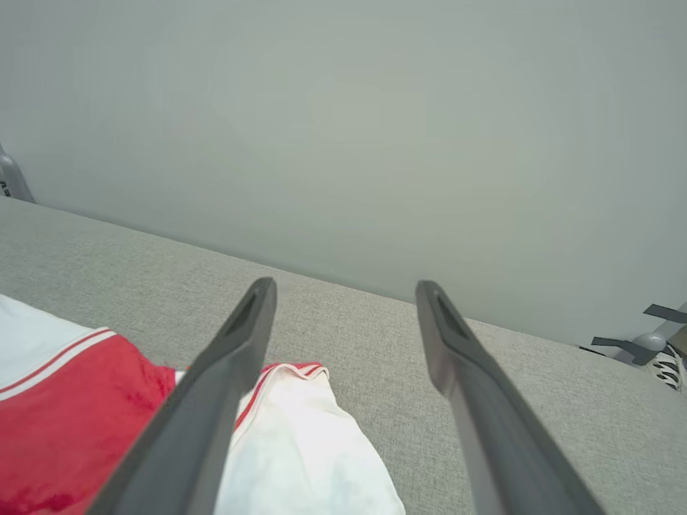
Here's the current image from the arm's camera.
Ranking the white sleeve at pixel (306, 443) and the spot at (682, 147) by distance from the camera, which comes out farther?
The spot at (682, 147).

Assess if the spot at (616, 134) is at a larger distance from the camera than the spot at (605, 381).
Yep.

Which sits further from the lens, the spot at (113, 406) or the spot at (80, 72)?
The spot at (80, 72).

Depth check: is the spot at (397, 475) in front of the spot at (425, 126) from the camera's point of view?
Yep.

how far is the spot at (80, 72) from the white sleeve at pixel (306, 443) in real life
About 59.9 cm.

